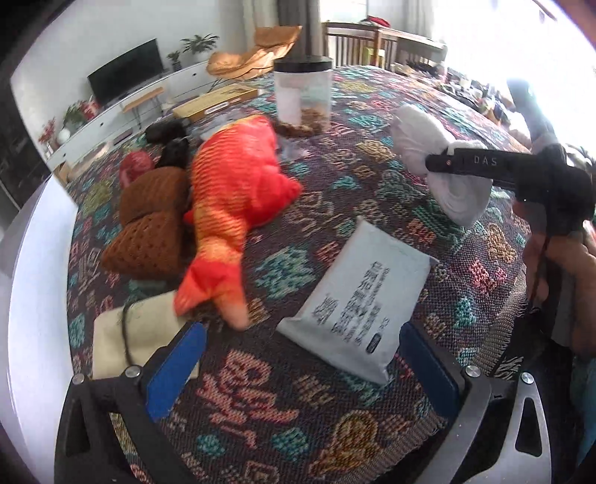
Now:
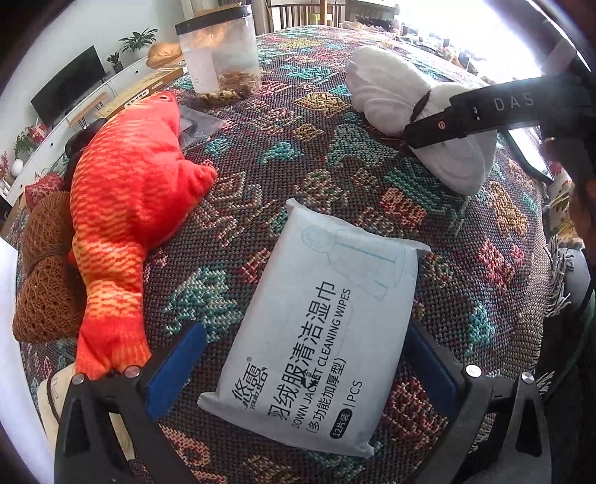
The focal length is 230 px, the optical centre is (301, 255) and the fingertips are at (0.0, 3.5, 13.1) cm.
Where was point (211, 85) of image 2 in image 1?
[294, 119]
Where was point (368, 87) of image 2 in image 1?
[406, 138]
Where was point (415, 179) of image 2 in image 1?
[432, 215]
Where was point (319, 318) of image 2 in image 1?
[370, 279]
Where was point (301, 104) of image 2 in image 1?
[360, 148]
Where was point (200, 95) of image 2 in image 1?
[282, 123]
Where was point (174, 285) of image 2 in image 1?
[267, 254]
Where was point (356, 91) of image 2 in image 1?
[397, 140]
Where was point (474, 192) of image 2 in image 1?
[471, 227]
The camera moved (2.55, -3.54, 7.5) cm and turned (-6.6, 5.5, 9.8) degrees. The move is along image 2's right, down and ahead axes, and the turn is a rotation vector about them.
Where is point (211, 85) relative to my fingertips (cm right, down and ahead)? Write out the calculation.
In image 1: (294, 119)
Lens distortion: too large to triangulate
Estimated depth ≈ 18.4 cm
Right of the camera ≈ -9.8 cm
Down from the camera ≈ -18.5 cm
From the fingertips = (right, down, depth) − fingertips = (-9.8, -18.5, 18.4) − (0.0, 3.5, 13.1) = (-9.8, -22.0, 5.3) cm
Is that point where the fingertips would close? no
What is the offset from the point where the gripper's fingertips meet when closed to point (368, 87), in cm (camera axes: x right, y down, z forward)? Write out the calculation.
In image 1: (406, 138)
Lens distortion: too large to triangulate
Estimated depth ≈ 14.4 cm
Right of the camera ≈ 5.5 cm
Down from the camera ≈ -13.7 cm
From the fingertips = (right, down, depth) − fingertips = (5.5, -13.7, 14.4) − (0.0, 3.5, 13.1) = (5.5, -17.2, 1.3) cm
Is that point where the fingertips would close? no
